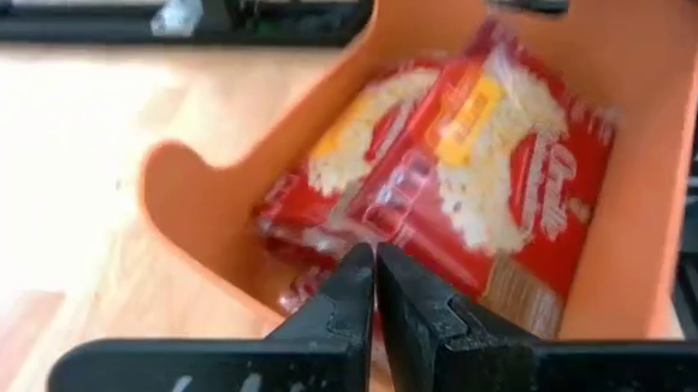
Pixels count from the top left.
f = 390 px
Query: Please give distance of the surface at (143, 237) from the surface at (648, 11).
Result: Estimated: 34.0 cm.
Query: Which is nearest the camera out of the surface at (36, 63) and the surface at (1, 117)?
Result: Going with the surface at (1, 117).
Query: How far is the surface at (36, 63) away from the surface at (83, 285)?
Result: 32.8 cm or so.
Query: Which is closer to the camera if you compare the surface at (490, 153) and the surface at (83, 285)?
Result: Should be the surface at (490, 153).
